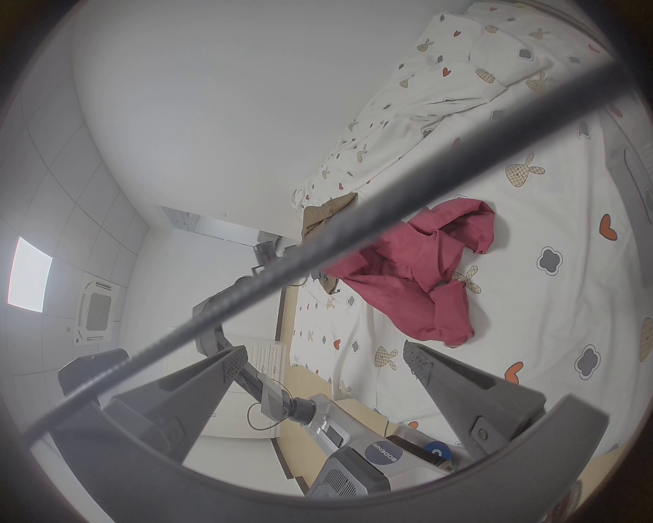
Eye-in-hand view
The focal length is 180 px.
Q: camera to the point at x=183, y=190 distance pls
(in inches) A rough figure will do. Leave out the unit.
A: 62
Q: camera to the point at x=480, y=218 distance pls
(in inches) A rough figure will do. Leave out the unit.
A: 10
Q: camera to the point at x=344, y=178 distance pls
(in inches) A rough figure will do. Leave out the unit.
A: 37
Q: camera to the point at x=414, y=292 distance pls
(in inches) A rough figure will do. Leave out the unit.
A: 14
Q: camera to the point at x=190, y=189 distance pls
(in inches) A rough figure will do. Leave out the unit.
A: 63
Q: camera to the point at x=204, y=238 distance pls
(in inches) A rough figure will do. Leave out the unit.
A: 114
